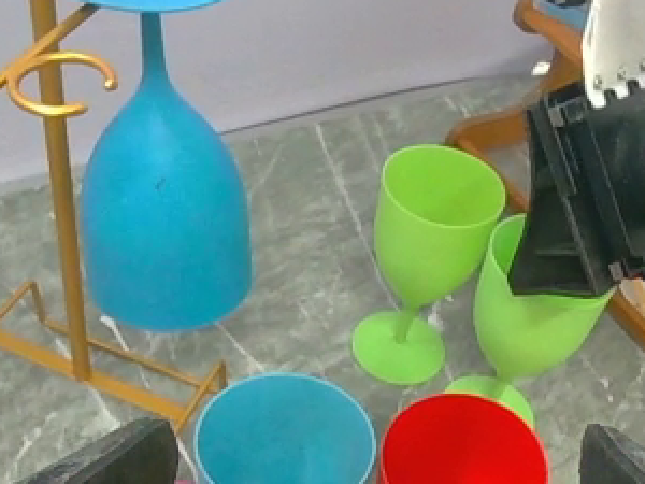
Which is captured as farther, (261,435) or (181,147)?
(261,435)

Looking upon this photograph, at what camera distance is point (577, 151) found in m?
0.395

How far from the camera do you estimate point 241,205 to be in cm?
42.2

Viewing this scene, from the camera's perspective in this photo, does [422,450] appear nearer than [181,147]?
No

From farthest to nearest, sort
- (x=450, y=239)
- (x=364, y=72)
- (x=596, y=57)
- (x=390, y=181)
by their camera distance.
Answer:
(x=364, y=72)
(x=390, y=181)
(x=450, y=239)
(x=596, y=57)

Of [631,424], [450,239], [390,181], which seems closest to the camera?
[450,239]

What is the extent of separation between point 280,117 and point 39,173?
24.5 centimetres

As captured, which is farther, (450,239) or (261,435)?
(450,239)

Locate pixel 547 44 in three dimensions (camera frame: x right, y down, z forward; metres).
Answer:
(0.270, -0.236, 1.017)

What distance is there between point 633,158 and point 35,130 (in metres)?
0.534

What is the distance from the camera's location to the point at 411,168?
58.1cm

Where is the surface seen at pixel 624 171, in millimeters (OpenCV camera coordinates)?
(139, -33, 381)

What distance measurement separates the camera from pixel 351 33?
2.814ft

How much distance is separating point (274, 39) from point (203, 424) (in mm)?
497

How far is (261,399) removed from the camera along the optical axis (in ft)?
1.398

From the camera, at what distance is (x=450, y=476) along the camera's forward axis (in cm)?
45.7

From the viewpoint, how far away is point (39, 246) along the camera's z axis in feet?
2.287

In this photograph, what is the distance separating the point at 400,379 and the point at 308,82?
362 millimetres

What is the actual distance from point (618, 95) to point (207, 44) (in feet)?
1.535

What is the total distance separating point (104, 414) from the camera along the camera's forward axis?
1.923 feet

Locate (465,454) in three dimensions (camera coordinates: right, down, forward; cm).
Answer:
(7.8, 11.6, 44.8)

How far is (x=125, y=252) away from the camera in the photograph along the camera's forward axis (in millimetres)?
398

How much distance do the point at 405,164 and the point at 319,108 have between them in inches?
13.63
